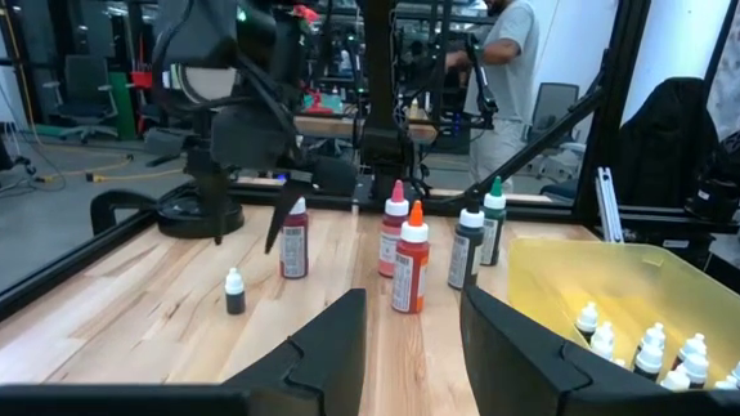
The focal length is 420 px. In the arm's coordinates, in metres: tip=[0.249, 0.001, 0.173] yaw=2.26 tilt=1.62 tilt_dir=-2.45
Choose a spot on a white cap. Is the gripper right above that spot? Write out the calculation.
White cap: at (234, 283)
Where the gripper would land: below the image
Error right in the image ≈ -0.148 m
Error up in the image ≈ 0.288 m
Image right, in the arm's axes = (cos(yaw), sin(yaw)) = (cos(2.26), sin(2.26)) = (-0.636, 0.772)
Image up, in the arm's axes = (-sin(yaw), cos(yaw)) = (-0.772, -0.636)
Move = error right · image right + error up · image up = -0.148 · (-0.636, 0.772) + 0.288 · (-0.772, -0.636) = (-0.128, -0.297) m
New position = tip + move = (0.249, 0.001) + (-0.128, -0.297) = (0.121, -0.296) m
Distance to move = √((-0.128)² + (-0.297)²) = 0.323 m
Lined up (within 0.02 m)? 0.323 ≥ 0.02, so no
